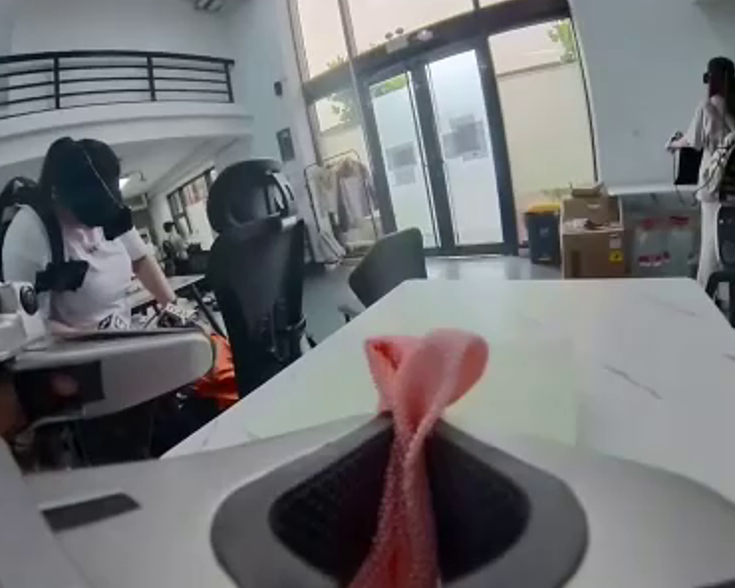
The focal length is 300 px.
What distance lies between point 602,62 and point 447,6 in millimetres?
1818

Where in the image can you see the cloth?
(420, 366)

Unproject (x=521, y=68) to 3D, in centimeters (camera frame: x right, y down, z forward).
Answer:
(155.1, -233.7, 235.7)

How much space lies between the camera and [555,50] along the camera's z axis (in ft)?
6.84

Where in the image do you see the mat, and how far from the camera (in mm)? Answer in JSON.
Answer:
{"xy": [531, 378], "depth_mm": 356}

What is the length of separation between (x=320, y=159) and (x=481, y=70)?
96.86 inches

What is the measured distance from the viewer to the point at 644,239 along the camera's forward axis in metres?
1.73

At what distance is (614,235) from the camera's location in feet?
5.79

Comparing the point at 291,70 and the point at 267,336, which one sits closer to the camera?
the point at 267,336

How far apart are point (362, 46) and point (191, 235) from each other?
15.546ft

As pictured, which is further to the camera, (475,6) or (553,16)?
(475,6)

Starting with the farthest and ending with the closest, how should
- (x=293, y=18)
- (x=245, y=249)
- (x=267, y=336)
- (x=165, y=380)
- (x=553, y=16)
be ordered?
(x=293, y=18)
(x=553, y=16)
(x=267, y=336)
(x=245, y=249)
(x=165, y=380)

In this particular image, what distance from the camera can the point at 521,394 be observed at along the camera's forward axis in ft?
1.11

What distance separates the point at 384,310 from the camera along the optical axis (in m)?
0.69

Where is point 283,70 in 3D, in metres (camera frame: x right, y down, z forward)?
(-1.274, -3.096, 3.552)

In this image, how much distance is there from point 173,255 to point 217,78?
296.8 centimetres

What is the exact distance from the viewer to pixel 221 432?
408 millimetres

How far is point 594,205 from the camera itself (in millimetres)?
2029

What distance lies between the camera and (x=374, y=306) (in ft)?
2.37
